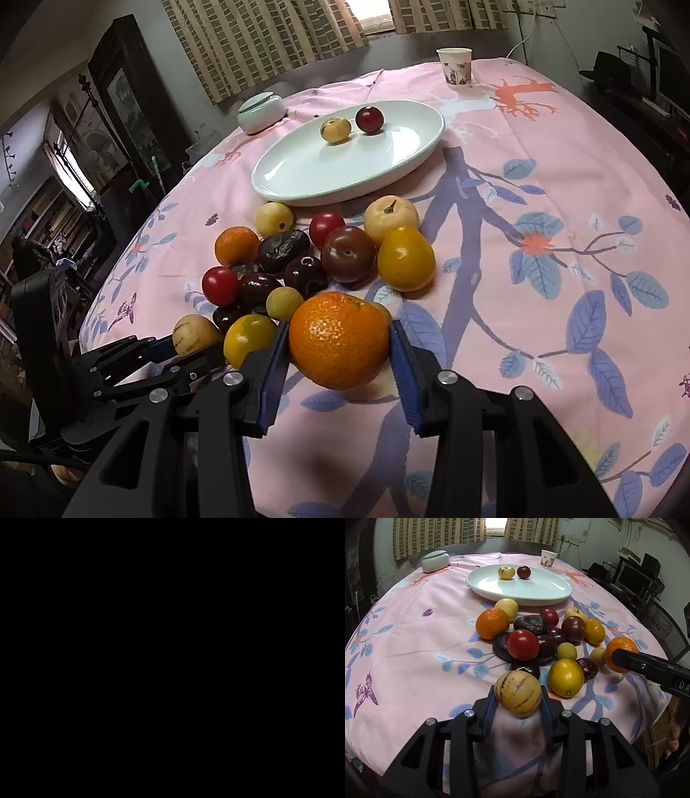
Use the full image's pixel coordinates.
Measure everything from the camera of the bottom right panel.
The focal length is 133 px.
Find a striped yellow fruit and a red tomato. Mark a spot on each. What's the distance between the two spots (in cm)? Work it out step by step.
Striped yellow fruit: pixel (517, 688), depth ≈ 9.3 cm
Red tomato: pixel (522, 645), depth ≈ 12.1 cm
Offset across the image ≈ 3.3 cm
Depth offset = 12.1 - 9.3 = 2.8 cm
Total distance = sqrt(offset across the image^2 + depth offset^2) = sqrt(3.3^2 + 2.8^2) = 4.3 cm
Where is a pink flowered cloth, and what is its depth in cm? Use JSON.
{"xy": [409, 647], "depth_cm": 15.1}
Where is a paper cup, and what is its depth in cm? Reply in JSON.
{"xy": [547, 558], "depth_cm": 45.3}
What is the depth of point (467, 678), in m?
0.135
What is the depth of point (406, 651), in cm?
14.5
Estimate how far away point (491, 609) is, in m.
0.160
